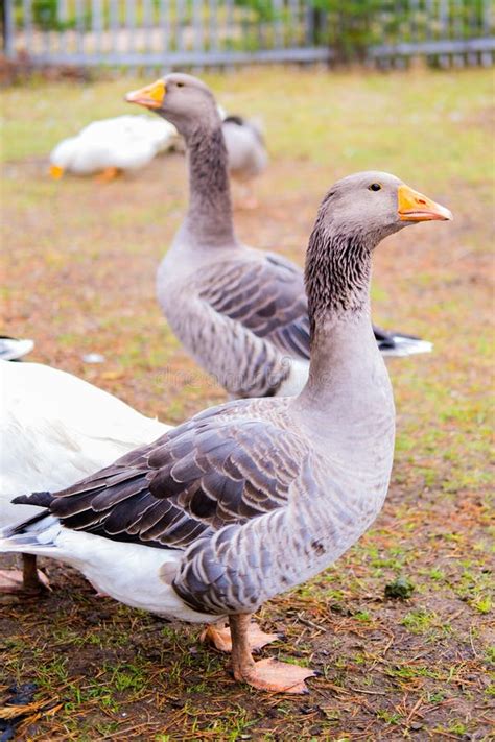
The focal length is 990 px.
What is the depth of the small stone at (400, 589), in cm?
364.6
